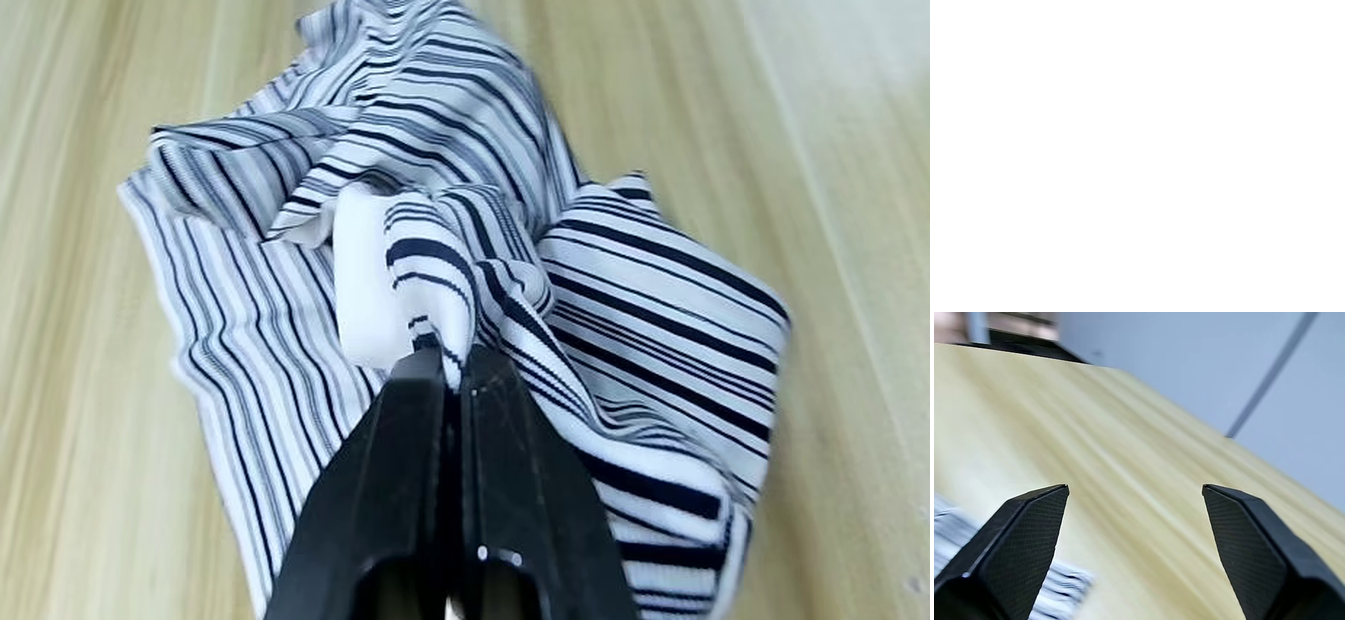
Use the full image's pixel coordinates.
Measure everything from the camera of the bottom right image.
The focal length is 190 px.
Query: Report the depth value at the shirt near (1058,594). (in millimeters) Roughly is fine.
Result: The camera is 185 millimetres from the shirt near (1058,594).
Query: Report the depth value at the spot at (1164,415). (in millimeters) Roughly is fine.
Result: The camera is 681 millimetres from the spot at (1164,415).
Query: Report the depth value at the spot at (1023,487). (in millimeters) Roughly is fine.
Result: The camera is 260 millimetres from the spot at (1023,487).
